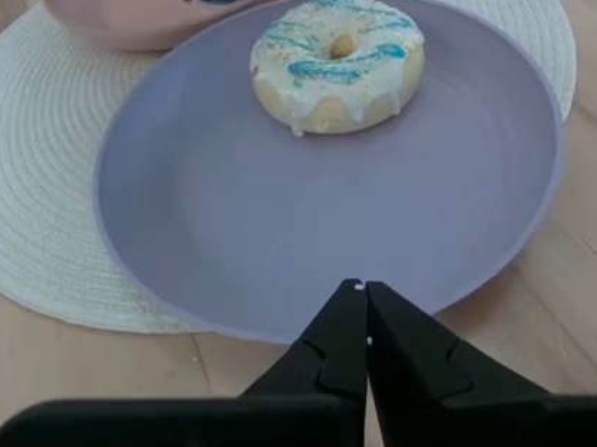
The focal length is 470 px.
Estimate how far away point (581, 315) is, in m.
0.17
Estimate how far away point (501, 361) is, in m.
0.16
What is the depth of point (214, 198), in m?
0.21
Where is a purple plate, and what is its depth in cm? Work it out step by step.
Pixel: (289, 229)
Opposite edges: (96, 208), (558, 117)
Span in pixels = √((558 − 96)² + (208 − 117)²) = 471 px
True span ≈ 19.0 cm
Depth = focal length × true span / span in pixels = 470 × 19.0 / 471 = 19.0 cm
